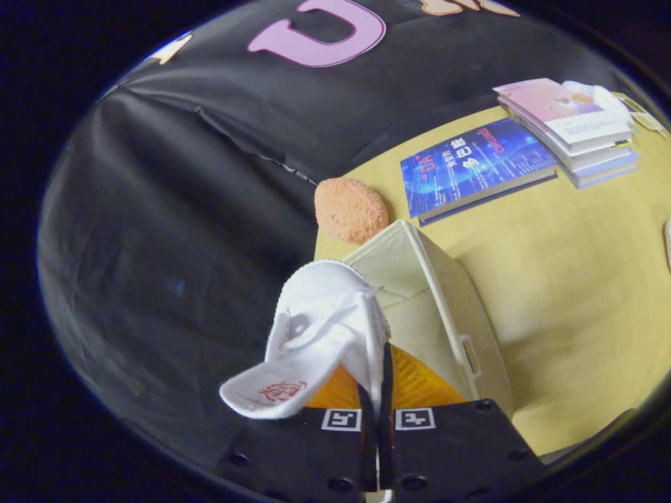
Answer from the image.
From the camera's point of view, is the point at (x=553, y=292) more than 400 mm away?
No

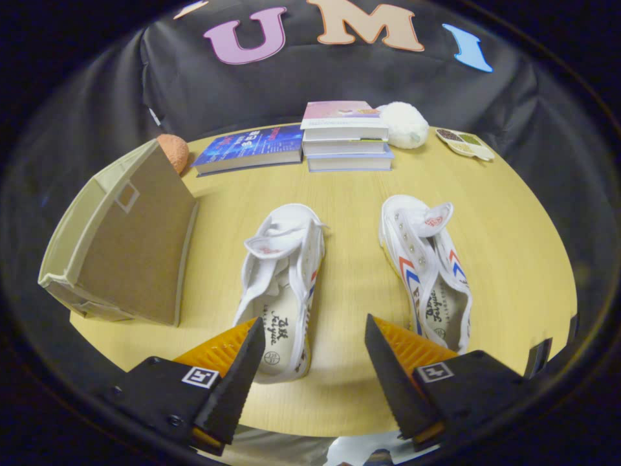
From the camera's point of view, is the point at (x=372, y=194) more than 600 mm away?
No

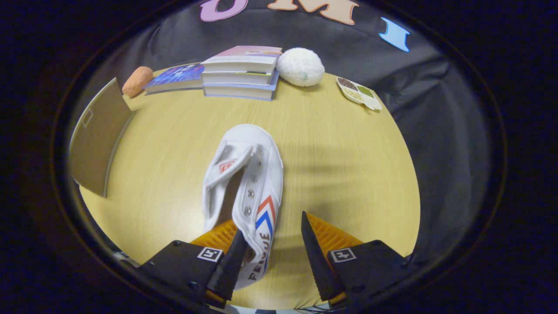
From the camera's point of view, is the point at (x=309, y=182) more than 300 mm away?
No

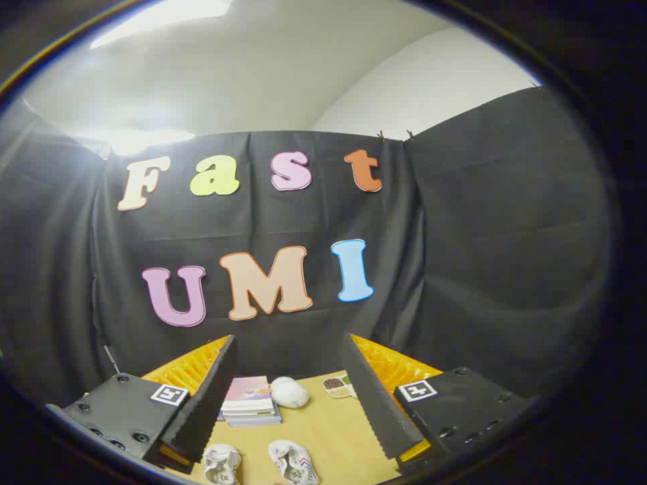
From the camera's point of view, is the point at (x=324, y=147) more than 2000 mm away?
No

